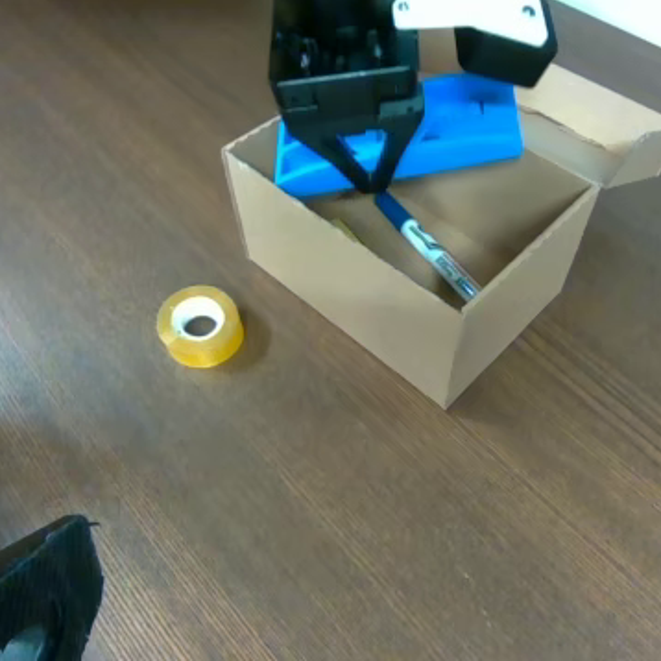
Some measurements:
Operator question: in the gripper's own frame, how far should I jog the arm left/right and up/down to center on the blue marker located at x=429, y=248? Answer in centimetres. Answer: 2.5 to the right / 5.3 down
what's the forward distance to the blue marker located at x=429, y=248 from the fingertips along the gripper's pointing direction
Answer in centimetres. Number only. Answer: 33.2
